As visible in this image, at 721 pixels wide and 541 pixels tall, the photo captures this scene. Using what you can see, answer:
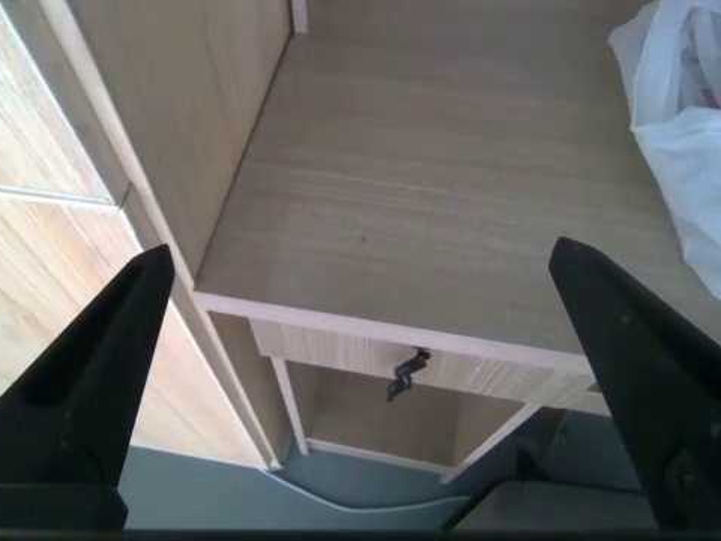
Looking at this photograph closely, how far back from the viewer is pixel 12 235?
0.900 feet

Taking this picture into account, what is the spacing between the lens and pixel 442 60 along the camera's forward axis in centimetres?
49.1

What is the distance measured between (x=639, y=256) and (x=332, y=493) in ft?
2.290

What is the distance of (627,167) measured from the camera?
0.424 m

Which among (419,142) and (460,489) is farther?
(460,489)

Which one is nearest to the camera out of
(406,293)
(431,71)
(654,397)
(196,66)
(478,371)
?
(654,397)

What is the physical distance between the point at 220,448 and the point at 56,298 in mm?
456

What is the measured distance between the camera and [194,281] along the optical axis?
0.336m

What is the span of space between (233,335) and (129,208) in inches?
8.15

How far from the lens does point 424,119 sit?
0.443 m

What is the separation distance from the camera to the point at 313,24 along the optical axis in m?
0.512

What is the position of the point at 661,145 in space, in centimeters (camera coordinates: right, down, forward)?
(19.5, -8.1, 34.1)

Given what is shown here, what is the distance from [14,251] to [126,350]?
262 millimetres

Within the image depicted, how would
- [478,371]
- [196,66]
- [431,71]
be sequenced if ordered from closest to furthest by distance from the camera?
[196,66]
[478,371]
[431,71]

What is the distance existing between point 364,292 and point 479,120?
206 mm

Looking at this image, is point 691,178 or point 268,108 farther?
point 268,108

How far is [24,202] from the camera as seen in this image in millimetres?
246

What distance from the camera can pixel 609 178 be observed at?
41.6cm

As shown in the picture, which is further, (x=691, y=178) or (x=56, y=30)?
(x=691, y=178)

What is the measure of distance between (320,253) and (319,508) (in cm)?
67.1

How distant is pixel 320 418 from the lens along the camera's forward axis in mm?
839

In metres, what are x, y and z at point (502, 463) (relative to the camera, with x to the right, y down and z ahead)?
(0.256, 0.354, 0.921)

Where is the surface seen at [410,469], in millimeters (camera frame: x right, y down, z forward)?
(90, 366, 909)
